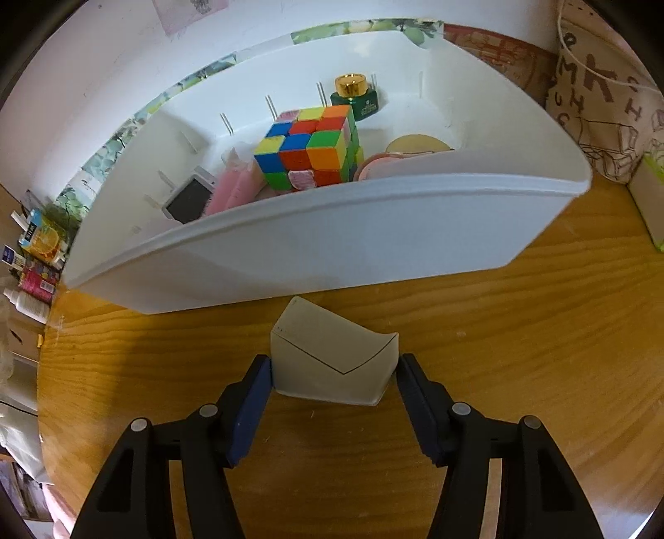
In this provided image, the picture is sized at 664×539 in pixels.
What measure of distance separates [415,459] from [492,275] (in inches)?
4.61

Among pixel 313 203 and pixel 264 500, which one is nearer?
pixel 313 203

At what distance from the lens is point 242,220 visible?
0.251ft

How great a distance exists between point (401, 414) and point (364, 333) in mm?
53

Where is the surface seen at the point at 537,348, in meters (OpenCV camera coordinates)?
(0.120, 0.033, 0.116)

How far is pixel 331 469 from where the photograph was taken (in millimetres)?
116

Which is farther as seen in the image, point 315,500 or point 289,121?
point 289,121

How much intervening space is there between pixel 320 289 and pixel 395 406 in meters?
0.078

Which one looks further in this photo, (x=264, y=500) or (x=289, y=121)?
(x=289, y=121)

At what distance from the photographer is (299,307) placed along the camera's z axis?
12.1cm

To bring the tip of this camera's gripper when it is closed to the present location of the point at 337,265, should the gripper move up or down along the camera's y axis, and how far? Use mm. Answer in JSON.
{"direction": "up", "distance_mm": 50}

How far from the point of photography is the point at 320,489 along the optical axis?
0.368 feet

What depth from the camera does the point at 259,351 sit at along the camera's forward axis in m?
0.150

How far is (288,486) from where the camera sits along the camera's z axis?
11.5 centimetres

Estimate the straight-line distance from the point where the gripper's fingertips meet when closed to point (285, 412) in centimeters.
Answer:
4.4

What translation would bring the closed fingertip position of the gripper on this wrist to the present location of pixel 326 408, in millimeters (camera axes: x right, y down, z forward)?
(-7, 26, 1)

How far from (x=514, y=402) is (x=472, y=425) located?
0.076m

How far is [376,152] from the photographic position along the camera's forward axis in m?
0.193

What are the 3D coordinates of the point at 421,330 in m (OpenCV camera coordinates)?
(0.047, 0.020, 0.136)

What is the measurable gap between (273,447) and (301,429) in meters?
0.022

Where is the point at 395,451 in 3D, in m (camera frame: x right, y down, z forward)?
(0.031, 0.084, 0.114)

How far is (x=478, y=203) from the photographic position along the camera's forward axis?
0.243ft

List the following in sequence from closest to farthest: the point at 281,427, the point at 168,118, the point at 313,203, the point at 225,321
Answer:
the point at 313,203, the point at 281,427, the point at 225,321, the point at 168,118

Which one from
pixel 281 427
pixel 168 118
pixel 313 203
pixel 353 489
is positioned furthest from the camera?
pixel 168 118

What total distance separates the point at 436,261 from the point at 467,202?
5.1cm

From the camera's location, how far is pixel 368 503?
10.4cm

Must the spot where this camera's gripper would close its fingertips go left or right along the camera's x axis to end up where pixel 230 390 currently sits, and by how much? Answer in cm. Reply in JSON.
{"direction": "left", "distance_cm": 4.0}
